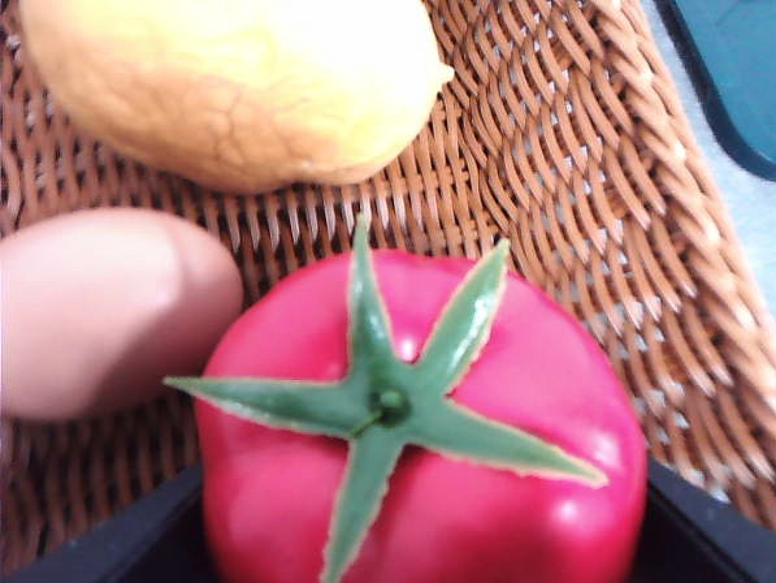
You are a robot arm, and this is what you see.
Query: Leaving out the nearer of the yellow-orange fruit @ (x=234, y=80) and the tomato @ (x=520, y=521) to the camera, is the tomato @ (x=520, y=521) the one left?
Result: no
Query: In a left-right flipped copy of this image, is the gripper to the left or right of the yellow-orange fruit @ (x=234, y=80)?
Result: left
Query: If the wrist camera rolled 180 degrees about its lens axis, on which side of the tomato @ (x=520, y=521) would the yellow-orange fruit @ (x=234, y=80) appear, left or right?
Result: right
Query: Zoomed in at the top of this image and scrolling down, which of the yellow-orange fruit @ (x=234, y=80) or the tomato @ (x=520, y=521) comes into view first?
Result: the yellow-orange fruit
